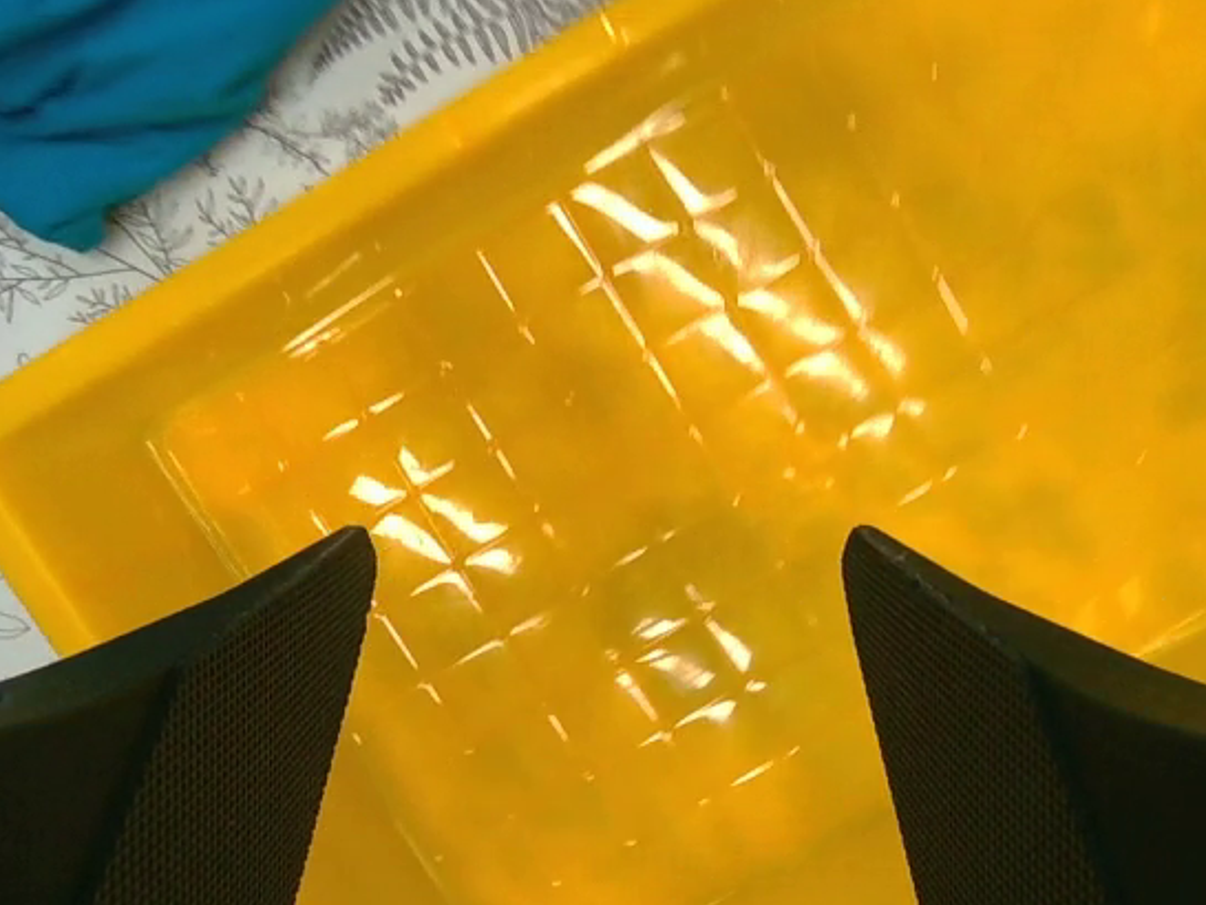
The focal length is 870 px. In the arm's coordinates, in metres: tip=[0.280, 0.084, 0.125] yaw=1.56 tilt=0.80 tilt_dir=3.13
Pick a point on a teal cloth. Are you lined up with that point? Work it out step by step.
Teal cloth: at (96, 36)
Going straight down, the gripper lands at: (609, 472)
Offset right in the picture ≈ -0.127 m
Offset up in the picture ≈ 0.112 m
Picture right, in the arm's axes = (cos(yaw), sin(yaw)) = (cos(1.56), sin(1.56)) = (0.011, 1.000)
Picture up, in the arm's axes = (-sin(yaw), cos(yaw)) = (-1.000, 0.011)
Move = offset right × picture right + offset up × picture up = -0.127 × (0.011, 1.000) + 0.112 × (-1.000, 0.011) = (-0.113, -0.126) m
Target = tip + move = (0.280, 0.084) + (-0.113, -0.126) = (0.167, -0.042) m
Distance to move = √((-0.113)² + (-0.126)²) = 0.169 m
Lined up (within 0.02 m)? 0.169 ≥ 0.02, so no
